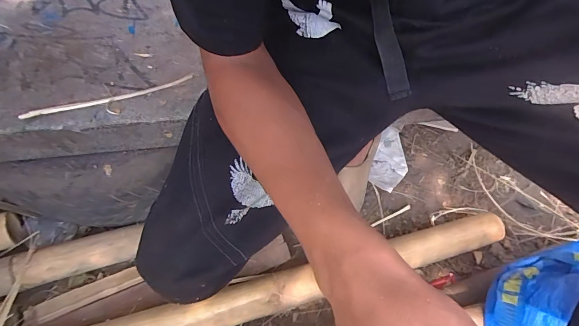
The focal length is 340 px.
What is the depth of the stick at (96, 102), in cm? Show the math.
Edge pixels: (19, 118), (191, 79)
Real span ≈ 24.7 cm
Span in pixels = sqrt((191 - 19)^2 + (118 - 79)^2) = 176 px
Distance from the camera = focal length * real span / span in pixels = 340 * 24.7 / 176 = 47.7 cm
